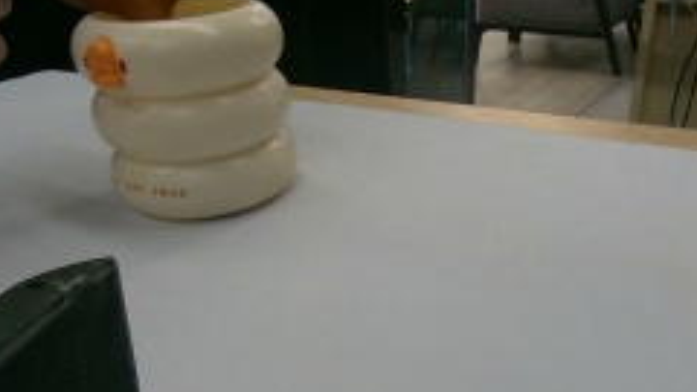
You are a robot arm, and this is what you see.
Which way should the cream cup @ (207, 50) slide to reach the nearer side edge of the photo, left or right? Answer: left
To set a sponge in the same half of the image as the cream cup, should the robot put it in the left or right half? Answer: left
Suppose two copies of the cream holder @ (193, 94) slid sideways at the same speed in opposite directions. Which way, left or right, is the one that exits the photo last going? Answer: right
